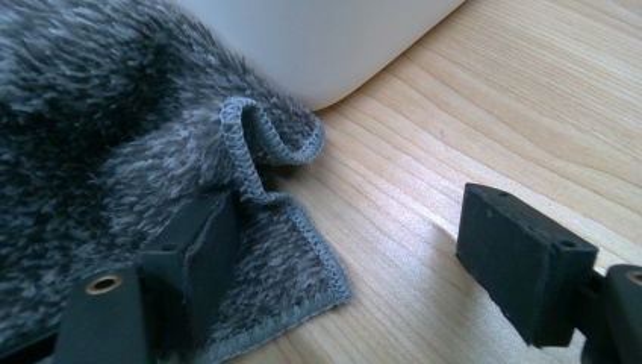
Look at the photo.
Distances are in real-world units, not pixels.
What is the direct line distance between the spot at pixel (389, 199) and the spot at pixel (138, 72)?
Looks like 10 centimetres.
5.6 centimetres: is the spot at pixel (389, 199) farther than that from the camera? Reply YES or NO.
YES
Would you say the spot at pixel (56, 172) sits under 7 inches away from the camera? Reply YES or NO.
YES
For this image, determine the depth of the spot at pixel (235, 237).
It's roughly 9 centimetres from the lens.
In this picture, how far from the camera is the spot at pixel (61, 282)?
That's 8 centimetres.
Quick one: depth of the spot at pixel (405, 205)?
Somewhere near 12 centimetres.
